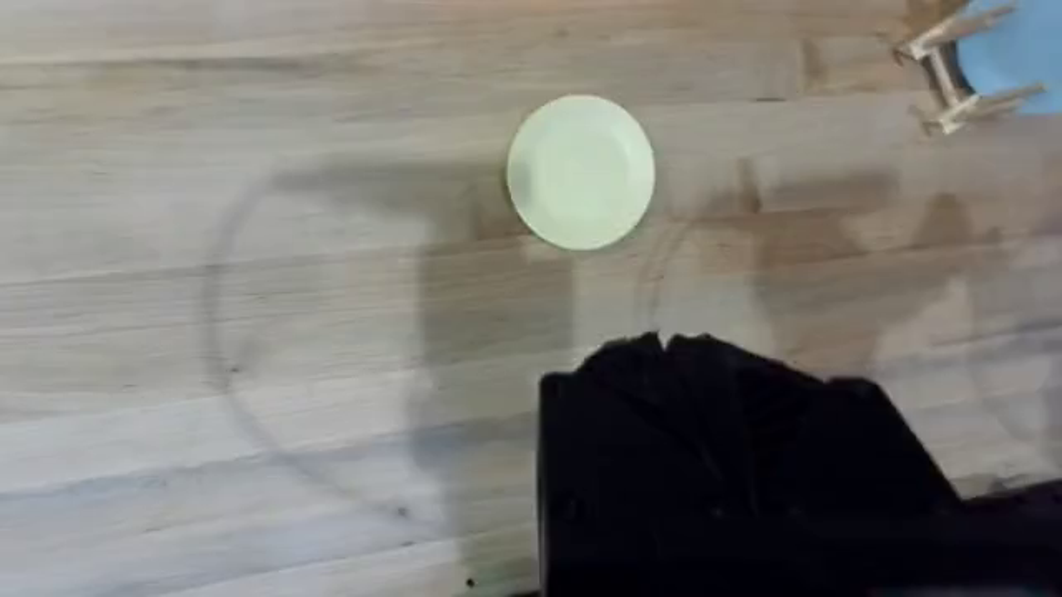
Prompt: Would the pale cream-yellow plate make it through a 300 mm-wide passage?
Response: Yep.

